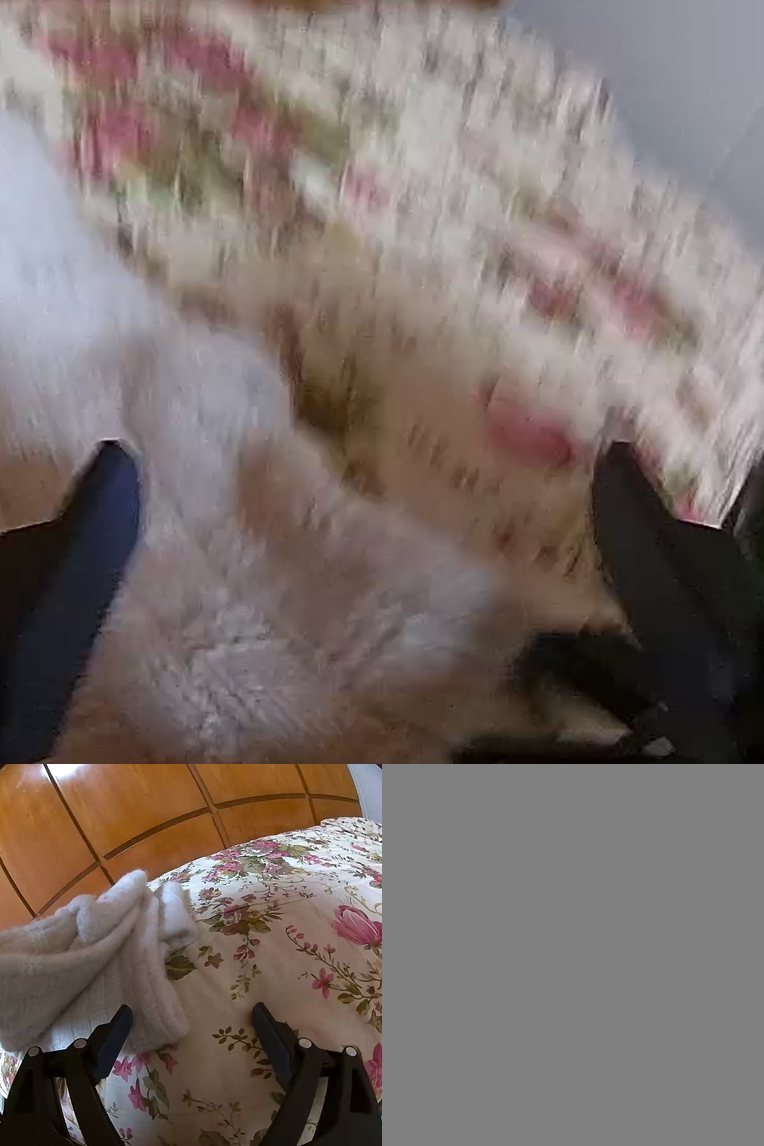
1. Measure how much further back point 680,9 is relative to point 274,102. In cm, please.
About 43.0 centimeters
2. Measure how much further back point 625,13 is relative to point 549,209. In cm, please.
About 37.0 centimeters
3. Measure how much further back point 749,432 is relative to point 359,293. In cm, please.
About 16.2 centimeters
4. Report the depth value at point 572,47. In cm, please.
About 103.8 centimeters
5. Judging from the image, how far is point 749,432 from point 680,9 (cm)?
About 67.7 centimeters
6. Could you tell me how far apart point 549,209 and point 274,102 really are (cm)?
About 23.8 centimeters
